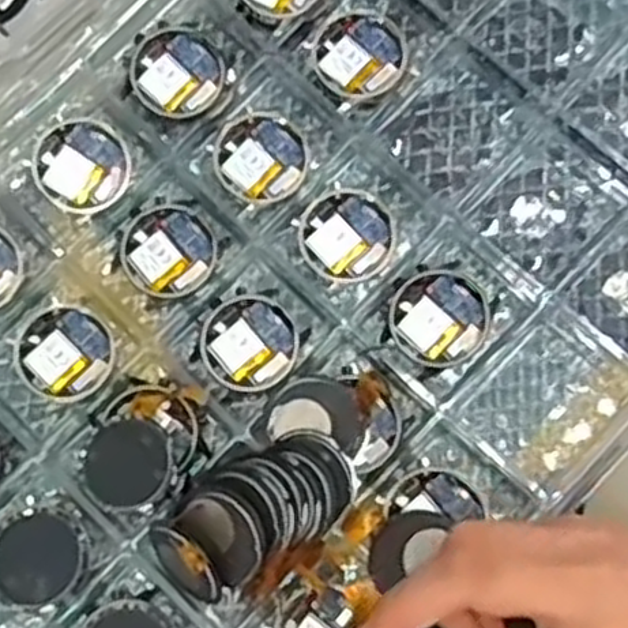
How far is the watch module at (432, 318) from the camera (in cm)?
42.0
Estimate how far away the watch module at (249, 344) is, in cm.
42.2
